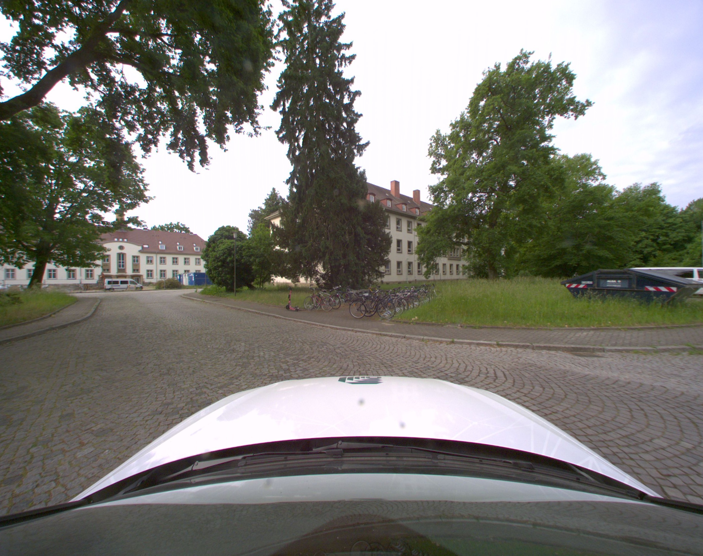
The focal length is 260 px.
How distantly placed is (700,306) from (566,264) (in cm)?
3226

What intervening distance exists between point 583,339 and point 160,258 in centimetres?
9244

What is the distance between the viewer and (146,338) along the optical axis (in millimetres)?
7558

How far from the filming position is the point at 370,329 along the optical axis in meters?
8.27

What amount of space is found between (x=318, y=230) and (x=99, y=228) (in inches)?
1005

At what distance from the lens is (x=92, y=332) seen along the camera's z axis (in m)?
8.75

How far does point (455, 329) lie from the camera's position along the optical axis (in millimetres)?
7933

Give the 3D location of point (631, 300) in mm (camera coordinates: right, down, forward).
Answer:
(9361, 826, 8957)

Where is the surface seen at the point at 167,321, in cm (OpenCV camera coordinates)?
(-771, 180, 1076)

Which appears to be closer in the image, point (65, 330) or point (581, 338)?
point (581, 338)

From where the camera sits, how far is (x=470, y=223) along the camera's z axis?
107 ft

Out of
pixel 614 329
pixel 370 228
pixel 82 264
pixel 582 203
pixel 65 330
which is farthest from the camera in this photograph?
pixel 582 203

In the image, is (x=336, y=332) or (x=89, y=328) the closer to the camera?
(x=336, y=332)

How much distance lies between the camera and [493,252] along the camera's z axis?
83.3ft

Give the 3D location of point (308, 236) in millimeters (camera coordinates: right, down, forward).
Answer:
(-3460, -2842, 18914)

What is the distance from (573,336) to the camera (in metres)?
6.82

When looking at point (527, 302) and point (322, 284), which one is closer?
point (527, 302)

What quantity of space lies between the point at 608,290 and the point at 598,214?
3588 centimetres

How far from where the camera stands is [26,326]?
9.90 metres

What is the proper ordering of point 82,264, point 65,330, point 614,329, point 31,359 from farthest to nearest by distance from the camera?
1. point 82,264
2. point 65,330
3. point 614,329
4. point 31,359

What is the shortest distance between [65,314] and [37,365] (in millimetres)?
12448

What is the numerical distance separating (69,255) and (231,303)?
21.8m

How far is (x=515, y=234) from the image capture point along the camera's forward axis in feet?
92.6
